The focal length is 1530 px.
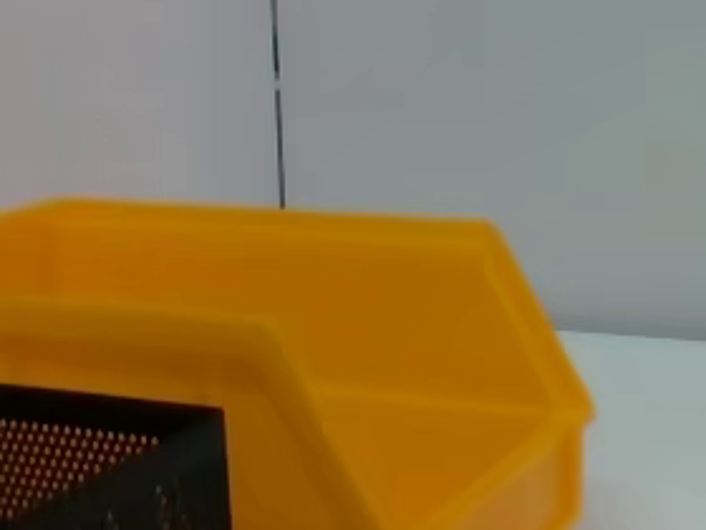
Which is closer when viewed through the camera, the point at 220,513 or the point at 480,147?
the point at 220,513

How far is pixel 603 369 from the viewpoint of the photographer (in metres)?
0.756

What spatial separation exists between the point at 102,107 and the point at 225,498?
16.20 inches

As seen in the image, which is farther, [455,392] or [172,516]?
[455,392]

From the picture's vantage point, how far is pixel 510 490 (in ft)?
1.467

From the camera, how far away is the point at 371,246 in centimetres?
51.6

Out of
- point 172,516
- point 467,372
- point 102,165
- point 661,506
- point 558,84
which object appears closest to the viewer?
point 172,516

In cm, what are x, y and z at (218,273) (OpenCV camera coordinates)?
(-4.7, 0.3, 54.7)

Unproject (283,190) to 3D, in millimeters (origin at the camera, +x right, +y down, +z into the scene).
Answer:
(-40, -43, 892)

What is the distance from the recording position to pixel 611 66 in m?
0.801

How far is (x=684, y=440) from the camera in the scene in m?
0.648

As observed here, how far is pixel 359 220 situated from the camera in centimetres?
52.4

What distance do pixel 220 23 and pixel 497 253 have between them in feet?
1.198

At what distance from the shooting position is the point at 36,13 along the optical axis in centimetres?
69.0

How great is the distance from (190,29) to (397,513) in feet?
1.172

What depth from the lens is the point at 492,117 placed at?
2.733 feet

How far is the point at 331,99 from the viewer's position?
2.849 ft

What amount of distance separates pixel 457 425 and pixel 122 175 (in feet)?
0.987

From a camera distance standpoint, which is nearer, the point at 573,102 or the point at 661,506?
the point at 661,506

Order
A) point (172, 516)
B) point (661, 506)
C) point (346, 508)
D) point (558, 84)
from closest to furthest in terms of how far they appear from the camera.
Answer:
point (172, 516) < point (346, 508) < point (661, 506) < point (558, 84)

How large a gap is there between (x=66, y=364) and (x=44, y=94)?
29.8 cm

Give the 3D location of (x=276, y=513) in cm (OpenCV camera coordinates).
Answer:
(-2.0, 6.4, 40.5)
